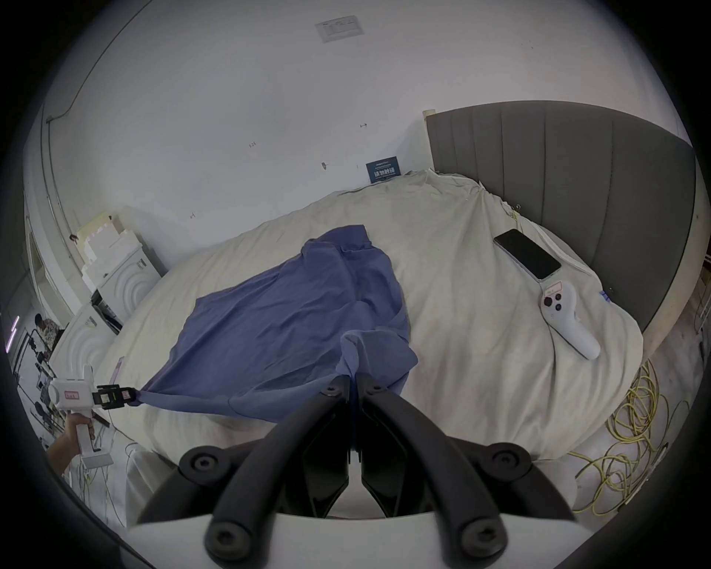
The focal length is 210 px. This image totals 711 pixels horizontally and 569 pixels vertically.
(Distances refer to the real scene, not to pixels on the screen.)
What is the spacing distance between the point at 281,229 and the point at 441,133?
0.820m

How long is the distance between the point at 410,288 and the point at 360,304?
0.095 m

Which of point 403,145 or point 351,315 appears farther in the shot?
point 403,145

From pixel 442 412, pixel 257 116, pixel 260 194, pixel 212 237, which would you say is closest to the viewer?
pixel 442 412

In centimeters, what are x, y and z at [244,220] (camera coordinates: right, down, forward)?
(-71.8, -41.7, 119.3)

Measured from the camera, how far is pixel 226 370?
1.141ft

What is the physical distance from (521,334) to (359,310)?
0.848ft

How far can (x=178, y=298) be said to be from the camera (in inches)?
27.50

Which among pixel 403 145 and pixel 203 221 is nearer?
pixel 403 145

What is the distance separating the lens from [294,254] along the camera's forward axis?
0.620 meters

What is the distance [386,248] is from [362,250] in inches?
2.24

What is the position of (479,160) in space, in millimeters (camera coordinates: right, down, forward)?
(389, -391, 514)

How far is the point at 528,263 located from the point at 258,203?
4.345 feet

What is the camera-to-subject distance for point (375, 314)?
34.3cm

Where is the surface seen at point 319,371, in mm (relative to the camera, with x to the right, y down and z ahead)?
(-55, 131, 298)

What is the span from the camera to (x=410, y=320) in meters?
0.321

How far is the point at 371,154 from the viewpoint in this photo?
1.012 metres

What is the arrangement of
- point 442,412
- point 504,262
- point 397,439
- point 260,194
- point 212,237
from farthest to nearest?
point 212,237, point 260,194, point 504,262, point 442,412, point 397,439

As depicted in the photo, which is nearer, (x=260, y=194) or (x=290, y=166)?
(x=290, y=166)

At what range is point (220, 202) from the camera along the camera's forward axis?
3.616ft

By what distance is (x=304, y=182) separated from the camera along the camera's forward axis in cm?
108.9

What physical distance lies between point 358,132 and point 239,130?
0.676 metres

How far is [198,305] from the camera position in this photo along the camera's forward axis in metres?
0.575
